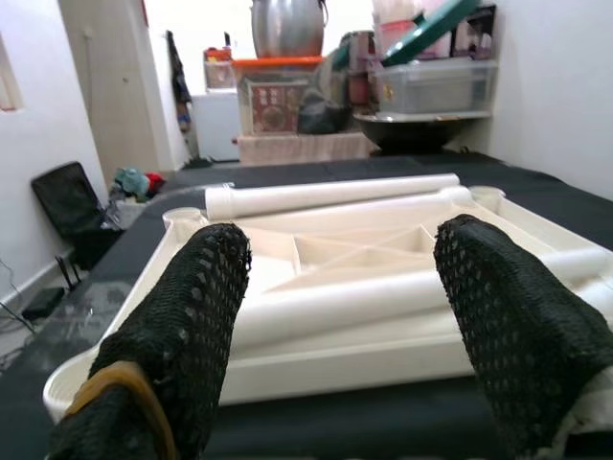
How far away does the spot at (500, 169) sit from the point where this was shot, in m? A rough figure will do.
Approximately 0.84 m.
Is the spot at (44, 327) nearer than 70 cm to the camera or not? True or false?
True.
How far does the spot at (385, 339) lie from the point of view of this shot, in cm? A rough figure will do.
Approximately 26 cm.
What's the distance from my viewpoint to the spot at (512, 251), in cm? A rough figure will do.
Approximately 8 cm.
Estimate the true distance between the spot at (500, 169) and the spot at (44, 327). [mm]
Approximately 854 mm.
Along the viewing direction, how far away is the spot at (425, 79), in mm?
Approximately 1015 mm.
